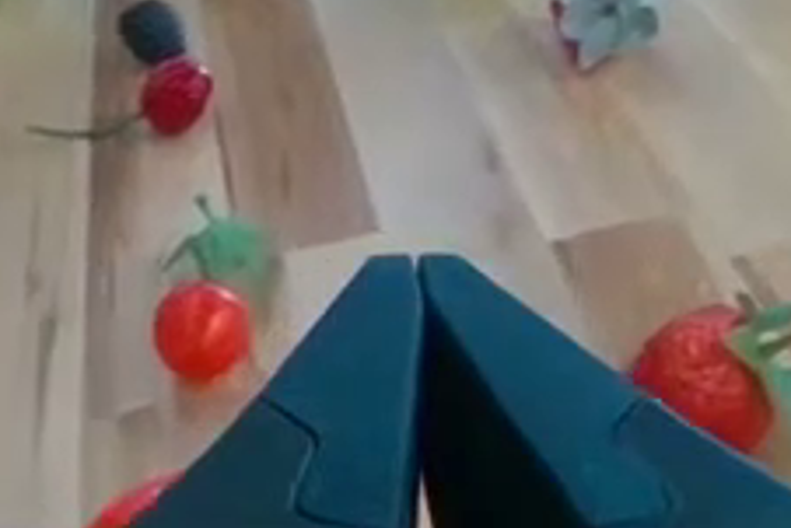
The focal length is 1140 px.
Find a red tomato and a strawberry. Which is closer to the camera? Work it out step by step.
Red tomato: at (201, 330), depth ≈ 28.8 cm
Strawberry: at (705, 368), depth ≈ 24.7 cm
Compare the depths: 24.7 < 28.8
Answer: strawberry
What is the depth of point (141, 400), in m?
0.29
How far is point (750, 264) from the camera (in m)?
0.30
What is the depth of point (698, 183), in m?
0.33
